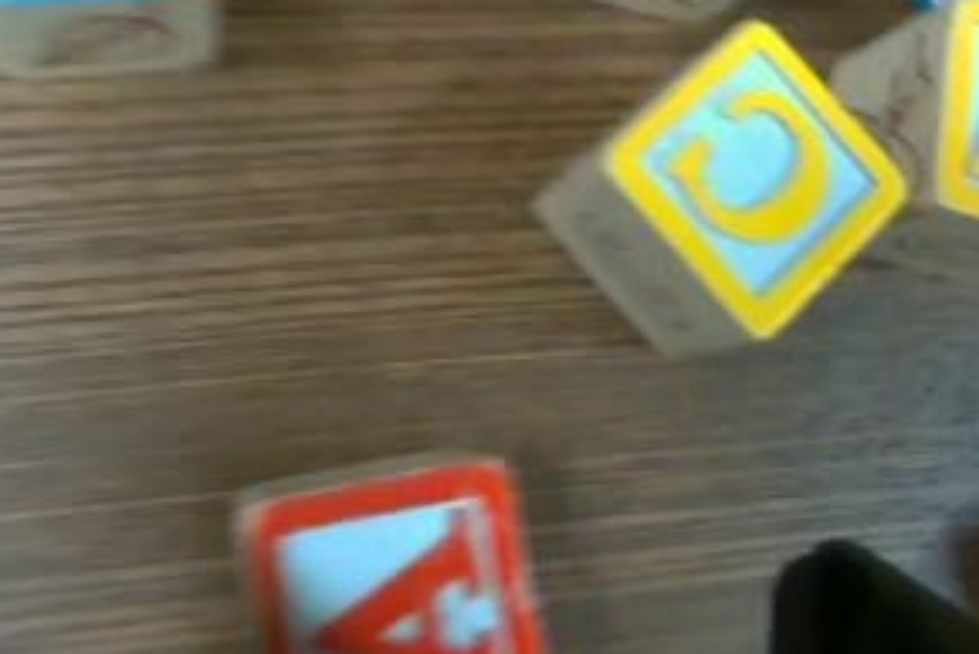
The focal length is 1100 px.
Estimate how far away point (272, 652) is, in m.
0.118
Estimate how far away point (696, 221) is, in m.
0.130
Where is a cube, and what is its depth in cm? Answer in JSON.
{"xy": [398, 611], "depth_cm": 12.0}
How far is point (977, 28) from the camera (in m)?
0.142
